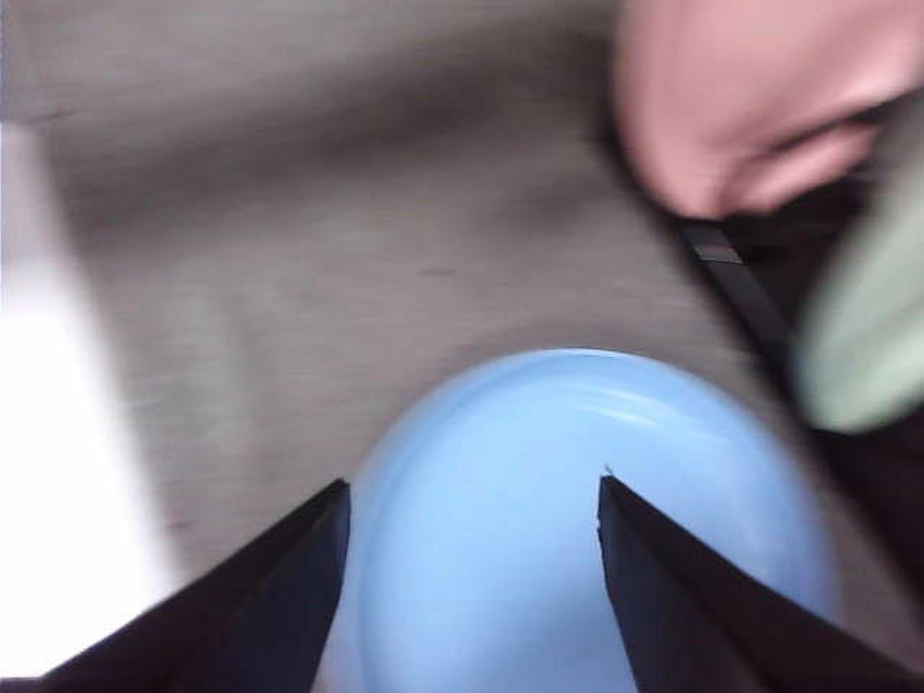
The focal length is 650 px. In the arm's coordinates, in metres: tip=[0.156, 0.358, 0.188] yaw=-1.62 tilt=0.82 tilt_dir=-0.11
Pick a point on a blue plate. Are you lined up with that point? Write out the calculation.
Blue plate: at (578, 435)
Going straight down, the gripper lands at: (442, 585)
Gap right in the picture: about 0.063 m
Gap up in the picture: about 0.067 m
Picture right, in the arm's axes = (cos(yaw), sin(yaw)) = (cos(-1.62), sin(-1.62)) = (-0.049, -0.999)
Picture up, in the arm's axes = (-sin(yaw), cos(yaw)) = (0.999, -0.049)
Move = gap right * picture right + gap up * picture up = 0.063 * (-0.049, -0.999) + 0.067 * (0.999, -0.049) = (0.064, -0.066) m
Target = tip + move = (0.156, 0.358) + (0.064, -0.066) = (0.220, 0.292) m
Distance to move = sqrt(0.064^2 + (-0.066)^2) = 0.092 m
Lined up (within 0.02 m)? 0.092 >= 0.02, so no
